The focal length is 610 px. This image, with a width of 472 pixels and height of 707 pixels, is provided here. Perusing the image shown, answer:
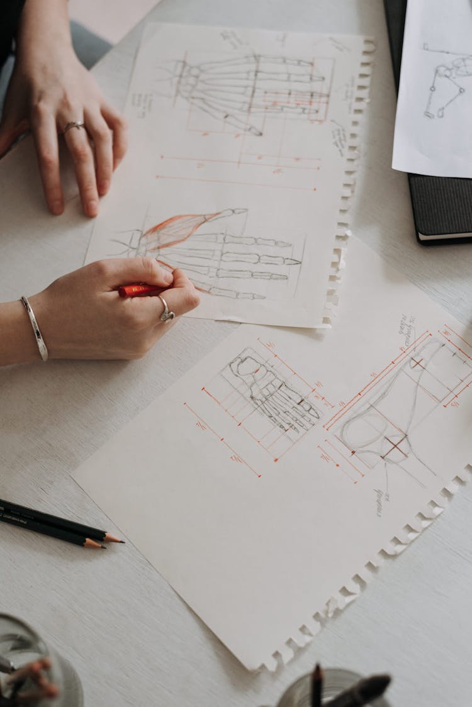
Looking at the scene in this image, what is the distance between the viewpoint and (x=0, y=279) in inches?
30.7

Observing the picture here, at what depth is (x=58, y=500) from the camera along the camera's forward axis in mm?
660

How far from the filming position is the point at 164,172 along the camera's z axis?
824 millimetres

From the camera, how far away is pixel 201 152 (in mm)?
828

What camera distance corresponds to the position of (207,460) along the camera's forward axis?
0.66 m

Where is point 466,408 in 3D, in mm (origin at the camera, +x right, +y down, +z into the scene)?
(247, 59, 662)

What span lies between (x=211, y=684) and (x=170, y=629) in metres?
0.06

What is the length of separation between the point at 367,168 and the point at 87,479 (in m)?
0.52

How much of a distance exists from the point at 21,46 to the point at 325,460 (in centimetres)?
74

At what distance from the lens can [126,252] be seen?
30.6 inches

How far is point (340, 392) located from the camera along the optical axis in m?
0.68

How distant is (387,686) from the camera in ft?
1.31

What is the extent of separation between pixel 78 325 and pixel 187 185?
0.24m

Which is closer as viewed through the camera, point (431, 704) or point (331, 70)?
point (431, 704)

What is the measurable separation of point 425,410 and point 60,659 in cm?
43

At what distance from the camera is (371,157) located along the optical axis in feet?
2.64

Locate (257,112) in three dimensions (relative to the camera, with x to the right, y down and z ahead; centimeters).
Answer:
(3, -33, 85)

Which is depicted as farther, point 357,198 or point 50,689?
point 357,198

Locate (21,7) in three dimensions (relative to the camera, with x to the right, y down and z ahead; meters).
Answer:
(-0.32, -0.52, 0.92)

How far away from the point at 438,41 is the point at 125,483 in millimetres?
712

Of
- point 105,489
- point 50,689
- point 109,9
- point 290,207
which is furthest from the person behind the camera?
point 109,9

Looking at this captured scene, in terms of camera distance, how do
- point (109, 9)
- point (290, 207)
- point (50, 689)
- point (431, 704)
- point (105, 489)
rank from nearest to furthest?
point (50, 689)
point (431, 704)
point (105, 489)
point (290, 207)
point (109, 9)

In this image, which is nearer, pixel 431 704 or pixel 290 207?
pixel 431 704
